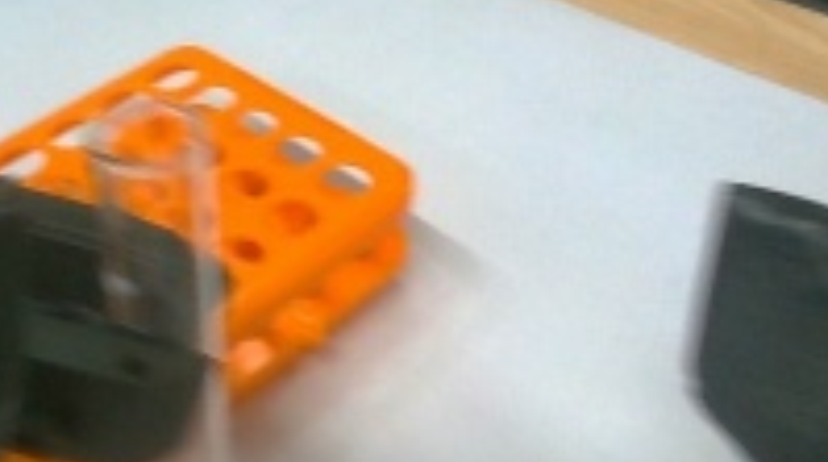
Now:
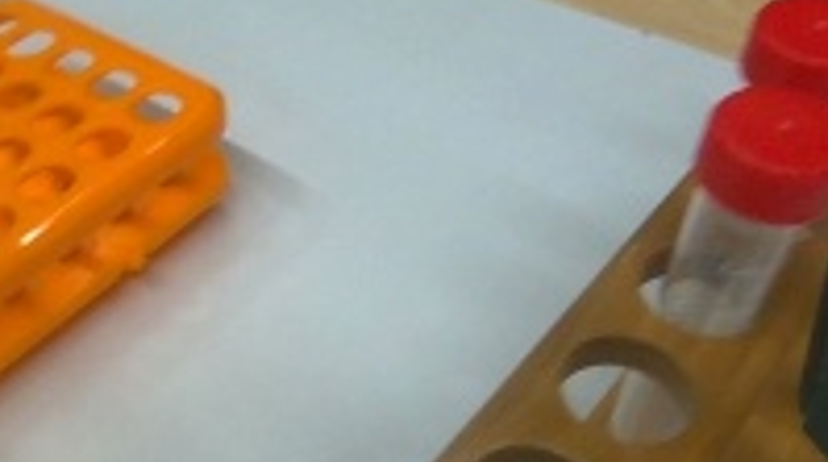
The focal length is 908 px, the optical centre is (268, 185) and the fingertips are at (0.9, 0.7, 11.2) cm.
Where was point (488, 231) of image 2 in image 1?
[681, 328]
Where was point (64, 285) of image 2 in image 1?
[242, 358]
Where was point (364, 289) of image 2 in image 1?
[549, 383]
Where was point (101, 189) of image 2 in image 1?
[293, 265]
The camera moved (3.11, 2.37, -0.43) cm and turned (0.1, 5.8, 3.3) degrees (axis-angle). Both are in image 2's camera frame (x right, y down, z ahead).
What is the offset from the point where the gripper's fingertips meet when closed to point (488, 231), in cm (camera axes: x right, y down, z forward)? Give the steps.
Match in image 1: (681, 328)
Lens distortion: small
Corrected for the turn = (681, 328) rotated by (-0.1, -5.8, -3.3) degrees = (582, 303)
Shift in x = 582 − 488 = 94 px
Pixels from centre = 582 − 268 = 314 px
Depth = (focal length × move right − pixels from centre × move ahead) / shift = (908 × 3.11 − 314 × (-0.43)) / 94 = (2823.88 − (-135.02)) / 94 = 2958.9 / 94 = 31.5 cm
Right of the camera = (x − centre x) × depth / focal length = (488 − 268) × 31.5 / 908 = 7.6 cm
Down from the camera = (y − centre y) × depth / focal length = (231 − 185) × 31.5 / 908 = 1.6 cm
Offset = (right, down, depth) − fingertips = (7.6, 1.6, 31.5) − (0.9, 0.7, 11.2) = (6.7, 0.9, 20.3) cm
Between the fingers? no
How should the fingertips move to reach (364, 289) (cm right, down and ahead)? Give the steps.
Match in image 1: (549, 383)
Lens distortion: small
Corrected for the turn = (549, 383) rotated by (-0.1, -5.8, -3.3) degrees = (462, 366)
Shift in x = 462 − 364 = 98 px
Pixels from centre = 462 − 268 = 194 px
Depth = (focal length × move right − pixels from centre × move ahead) / shift = (908 × 3.11 − 194 × (-0.43)) / 98 = (2823.88 − (-83.42)) / 98 = 2907.3 / 98 = 29.7 cm
Right of the camera = (x − centre x) × depth / focal length = (364 − 268) × 29.7 / 908 = 3.1 cm
Down from the camera = (y − centre y) × depth / focal length = (289 − 185) × 29.7 / 908 = 3.4 cm
Offset = (right, down, depth) − fingertips = (3.1, 3.4, 29.7) − (0.9, 0.7, 11.2) = (2.2, 2.7, 18.5) cm
Between the fingers? no
